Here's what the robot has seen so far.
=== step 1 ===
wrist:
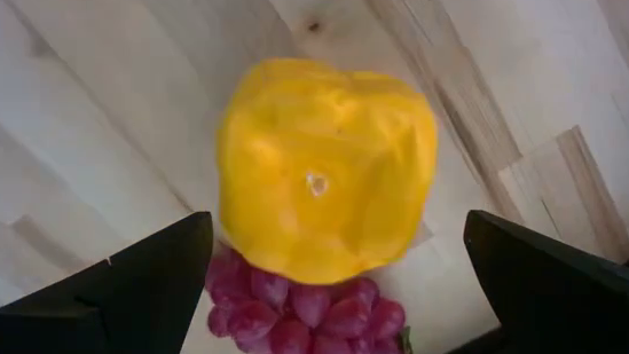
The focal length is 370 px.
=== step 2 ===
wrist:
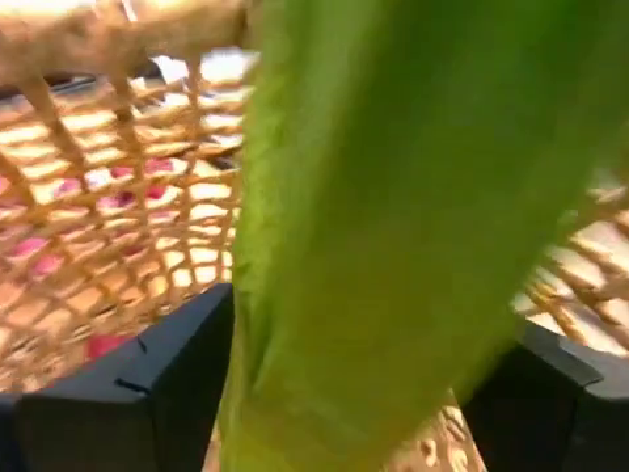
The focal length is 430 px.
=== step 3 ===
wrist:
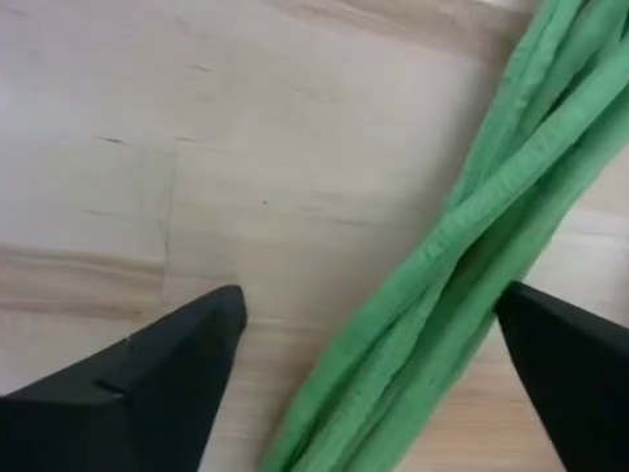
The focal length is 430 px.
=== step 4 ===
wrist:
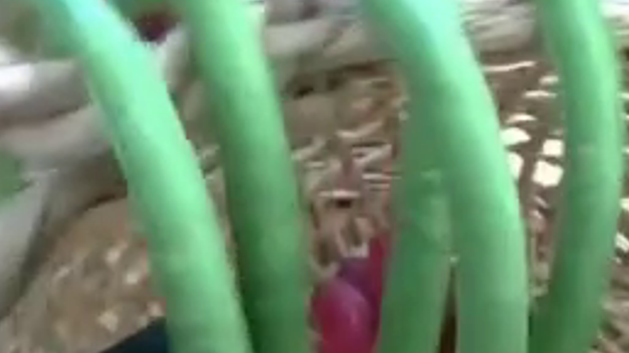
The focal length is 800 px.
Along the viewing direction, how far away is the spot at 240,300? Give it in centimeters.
8.2 centimetres

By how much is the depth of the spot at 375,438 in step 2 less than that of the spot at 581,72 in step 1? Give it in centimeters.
8.0 centimetres

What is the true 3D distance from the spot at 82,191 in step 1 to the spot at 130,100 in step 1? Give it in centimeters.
5.4 centimetres

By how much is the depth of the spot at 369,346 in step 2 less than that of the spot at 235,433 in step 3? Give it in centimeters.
3.8 centimetres

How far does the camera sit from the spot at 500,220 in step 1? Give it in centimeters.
9.9 centimetres

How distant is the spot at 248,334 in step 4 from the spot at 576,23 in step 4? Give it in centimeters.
5.4 centimetres

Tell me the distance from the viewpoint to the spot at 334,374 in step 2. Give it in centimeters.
8.0 centimetres

